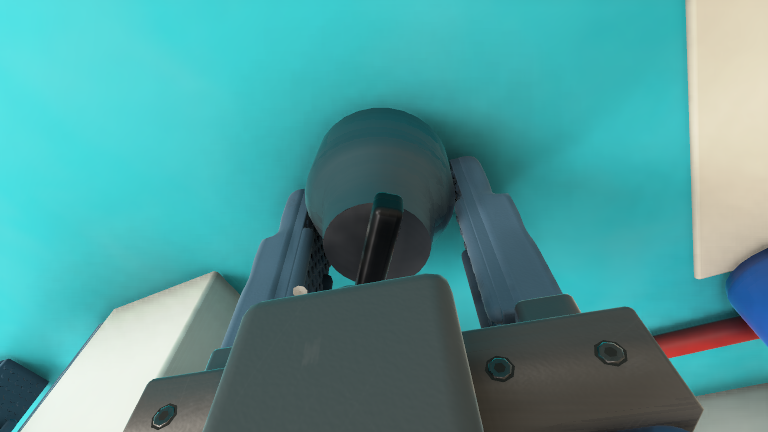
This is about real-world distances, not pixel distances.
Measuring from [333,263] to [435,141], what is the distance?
54 mm

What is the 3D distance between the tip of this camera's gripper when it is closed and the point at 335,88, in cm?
4.9

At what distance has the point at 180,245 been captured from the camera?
0.178 meters

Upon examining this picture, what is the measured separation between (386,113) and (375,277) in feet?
0.188

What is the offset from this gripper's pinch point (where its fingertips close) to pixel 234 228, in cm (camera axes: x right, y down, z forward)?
(-6.7, 1.1, 1.3)

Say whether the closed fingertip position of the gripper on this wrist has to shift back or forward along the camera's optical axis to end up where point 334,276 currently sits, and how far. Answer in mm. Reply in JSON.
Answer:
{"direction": "forward", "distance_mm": 28}

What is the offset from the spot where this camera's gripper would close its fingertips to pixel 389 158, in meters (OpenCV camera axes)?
(0.000, -0.012, -0.042)

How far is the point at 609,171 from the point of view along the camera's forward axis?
15.0cm

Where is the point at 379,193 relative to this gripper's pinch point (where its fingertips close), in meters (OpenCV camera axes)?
(-0.003, 0.000, -0.054)

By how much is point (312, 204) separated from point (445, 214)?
0.044 meters

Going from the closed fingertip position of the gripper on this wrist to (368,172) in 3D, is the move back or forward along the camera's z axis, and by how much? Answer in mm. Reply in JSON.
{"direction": "back", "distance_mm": 44}

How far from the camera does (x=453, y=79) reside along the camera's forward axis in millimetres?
132

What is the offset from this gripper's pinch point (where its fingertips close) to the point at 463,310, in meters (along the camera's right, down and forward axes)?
(0.039, 0.054, 0.040)

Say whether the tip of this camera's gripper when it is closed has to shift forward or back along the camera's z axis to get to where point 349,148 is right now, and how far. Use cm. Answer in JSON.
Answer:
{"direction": "back", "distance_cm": 3.9}

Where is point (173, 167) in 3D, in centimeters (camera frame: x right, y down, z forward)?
(-8.3, -1.9, 15.4)

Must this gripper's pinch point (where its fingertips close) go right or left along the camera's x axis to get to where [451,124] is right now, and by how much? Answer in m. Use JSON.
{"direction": "right", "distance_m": 0.023}

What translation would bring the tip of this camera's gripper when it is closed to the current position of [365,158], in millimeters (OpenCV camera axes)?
(-7, -12, -42)

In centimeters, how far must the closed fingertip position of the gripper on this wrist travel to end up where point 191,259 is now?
9.8

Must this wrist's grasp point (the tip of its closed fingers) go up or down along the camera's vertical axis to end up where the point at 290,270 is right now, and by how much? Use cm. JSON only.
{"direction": "down", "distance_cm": 2.1}

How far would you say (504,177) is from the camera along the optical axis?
153 mm
